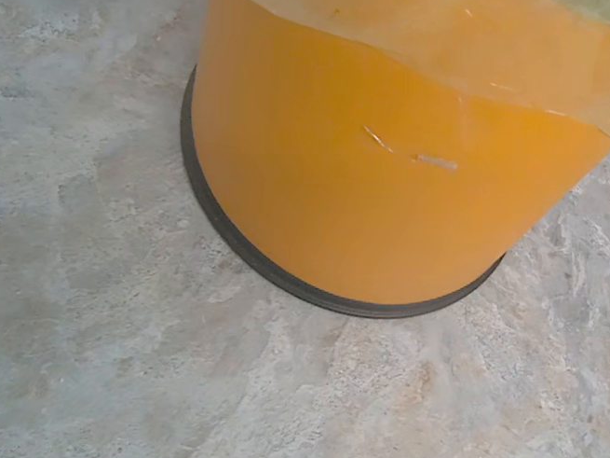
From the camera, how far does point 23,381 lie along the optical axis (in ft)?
1.09

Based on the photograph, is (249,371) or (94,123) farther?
(94,123)

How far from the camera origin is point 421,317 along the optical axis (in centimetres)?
38.0

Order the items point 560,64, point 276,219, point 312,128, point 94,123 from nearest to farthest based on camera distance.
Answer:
1. point 560,64
2. point 312,128
3. point 276,219
4. point 94,123

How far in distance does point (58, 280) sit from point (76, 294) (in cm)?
1.1

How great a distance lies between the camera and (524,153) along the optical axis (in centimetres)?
23.6

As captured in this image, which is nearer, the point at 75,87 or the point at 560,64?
the point at 560,64

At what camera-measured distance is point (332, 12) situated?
20.2 centimetres

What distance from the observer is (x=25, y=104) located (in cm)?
38.6

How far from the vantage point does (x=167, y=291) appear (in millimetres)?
359

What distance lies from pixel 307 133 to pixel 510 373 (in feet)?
0.67

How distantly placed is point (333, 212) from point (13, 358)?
0.503 feet

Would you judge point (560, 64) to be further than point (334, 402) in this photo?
No

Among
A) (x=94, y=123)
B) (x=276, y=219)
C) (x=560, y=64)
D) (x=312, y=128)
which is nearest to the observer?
(x=560, y=64)

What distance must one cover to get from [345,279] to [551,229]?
173 mm

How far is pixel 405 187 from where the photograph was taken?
26.5 cm

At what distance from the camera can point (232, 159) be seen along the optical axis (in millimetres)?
334

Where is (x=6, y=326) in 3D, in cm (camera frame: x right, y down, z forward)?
(-12.7, 3.9, 34.0)

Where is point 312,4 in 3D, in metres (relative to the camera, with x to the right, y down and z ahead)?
(0.003, -0.067, 0.203)

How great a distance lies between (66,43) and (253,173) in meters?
0.16

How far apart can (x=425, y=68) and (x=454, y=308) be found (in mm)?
214

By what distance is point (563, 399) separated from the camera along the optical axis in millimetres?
377

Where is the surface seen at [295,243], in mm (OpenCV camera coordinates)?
(-1, 7, 339)
